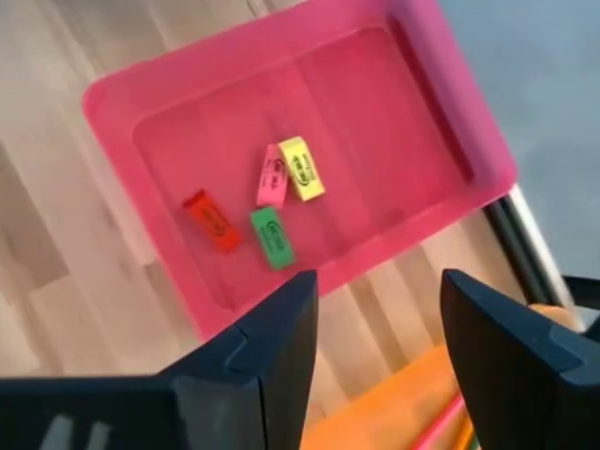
The pink bin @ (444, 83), left of the hand or right of it? Tell me briefly. -> Right, as far as I can tell.
How far is it, along the gripper's heading, from the fingertips to the pink bin? No need to be exact. Answer in a sentence. -> That'd be 27 centimeters.
Up or down from the gripper's aim in the wrist cam: how far to the pink bin? No need to be exact. Answer in a sentence. -> Move 3 centimeters up.
